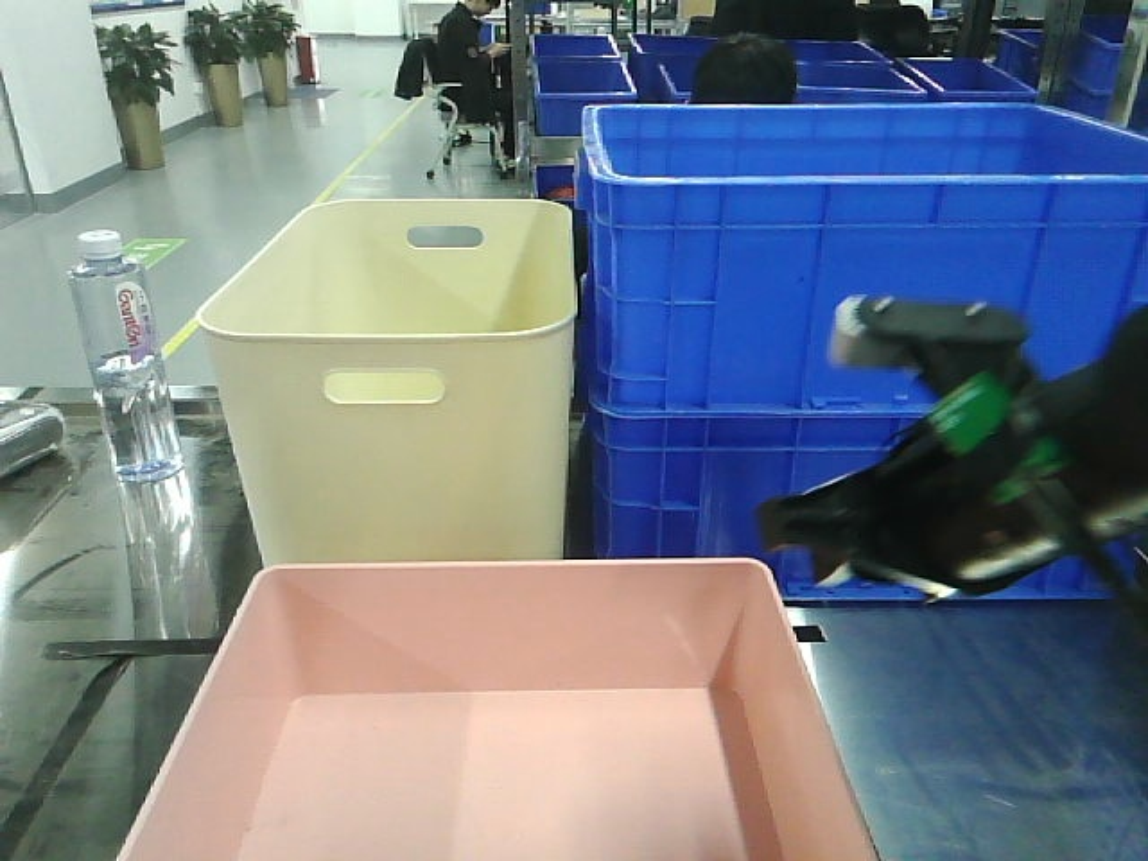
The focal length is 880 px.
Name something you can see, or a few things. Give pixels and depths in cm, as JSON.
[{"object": "clear water bottle", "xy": [117, 309], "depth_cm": 78.4}, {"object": "cream plastic bin", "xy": [397, 382], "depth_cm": 94.8}]
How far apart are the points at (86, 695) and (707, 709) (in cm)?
42.0
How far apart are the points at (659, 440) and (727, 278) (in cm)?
12.2
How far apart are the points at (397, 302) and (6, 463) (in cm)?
38.7
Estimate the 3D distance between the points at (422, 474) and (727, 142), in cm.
44.5
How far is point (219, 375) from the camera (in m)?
0.586
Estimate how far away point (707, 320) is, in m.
0.582
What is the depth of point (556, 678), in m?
0.592
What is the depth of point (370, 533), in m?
0.625
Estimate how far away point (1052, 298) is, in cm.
58.0
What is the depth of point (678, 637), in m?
0.581
